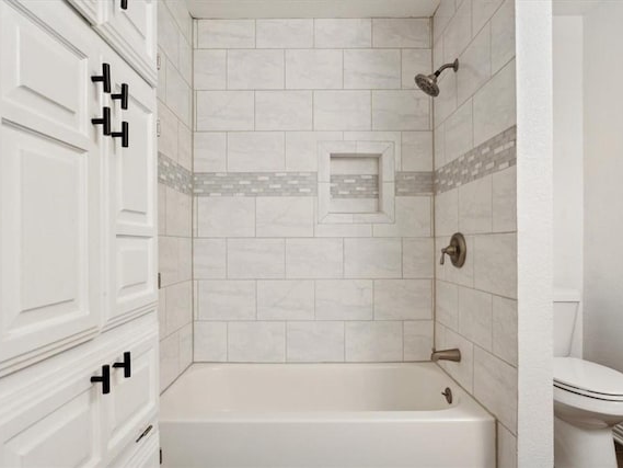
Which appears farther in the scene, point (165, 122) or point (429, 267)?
point (429, 267)

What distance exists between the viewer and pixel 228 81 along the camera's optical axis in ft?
8.10

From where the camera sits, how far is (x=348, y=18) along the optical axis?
8.04 feet

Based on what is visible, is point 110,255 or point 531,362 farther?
point 531,362

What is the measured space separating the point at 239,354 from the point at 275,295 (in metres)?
0.40

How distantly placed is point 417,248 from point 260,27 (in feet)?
5.06

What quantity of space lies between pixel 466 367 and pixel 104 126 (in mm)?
1750

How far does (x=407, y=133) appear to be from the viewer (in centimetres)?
246

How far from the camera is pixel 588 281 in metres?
2.69

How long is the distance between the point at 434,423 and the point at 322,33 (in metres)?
2.08

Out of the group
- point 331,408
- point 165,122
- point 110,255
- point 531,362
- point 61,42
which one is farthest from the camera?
point 331,408

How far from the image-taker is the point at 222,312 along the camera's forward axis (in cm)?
247

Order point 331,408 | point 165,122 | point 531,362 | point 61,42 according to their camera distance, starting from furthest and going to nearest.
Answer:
point 331,408 → point 165,122 → point 531,362 → point 61,42

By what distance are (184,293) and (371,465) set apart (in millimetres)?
1255

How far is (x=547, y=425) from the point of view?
1489 mm

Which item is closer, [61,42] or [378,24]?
[61,42]

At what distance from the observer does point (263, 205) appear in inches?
97.3

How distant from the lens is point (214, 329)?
2477 mm

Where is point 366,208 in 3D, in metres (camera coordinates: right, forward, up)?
(0.32, 2.52, 0.15)

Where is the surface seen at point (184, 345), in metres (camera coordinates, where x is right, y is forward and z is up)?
(-0.67, 2.30, -0.59)

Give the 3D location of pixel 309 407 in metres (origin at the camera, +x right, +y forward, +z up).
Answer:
(-0.01, 2.38, -0.95)

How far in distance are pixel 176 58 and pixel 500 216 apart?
5.51 feet

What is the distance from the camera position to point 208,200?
2468mm
